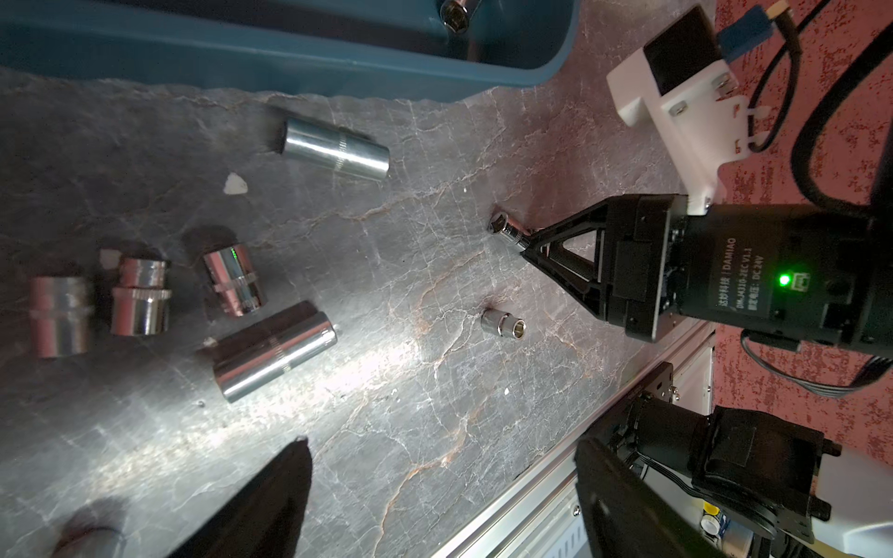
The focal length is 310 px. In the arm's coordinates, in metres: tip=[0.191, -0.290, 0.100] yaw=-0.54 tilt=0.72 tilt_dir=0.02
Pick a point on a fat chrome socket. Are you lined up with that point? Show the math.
Fat chrome socket: at (230, 270)
Where the gripper would land if lowered straight down: (341, 362)
Offset right in the image ≈ -0.046 m
Offset up in the image ≈ 0.049 m
Image right, in the arm's axes = (cos(yaw), sin(yaw)) = (cos(-0.54), sin(-0.54)) = (0.858, -0.514)
Image up, in the arm's axes = (-sin(yaw), cos(yaw)) = (0.514, 0.858)
Move = offset right × image right + offset up × image up = -0.046 × (0.858, -0.514) + 0.049 × (0.514, 0.858) = (-0.014, 0.066) m
New position = tip + move = (0.191, -0.290) + (-0.014, 0.066) = (0.177, -0.224) m
Distance to move = √((-0.014)² + 0.066²) = 0.067 m
Lined up (within 0.02 m)? 0.067 ≥ 0.02, so no
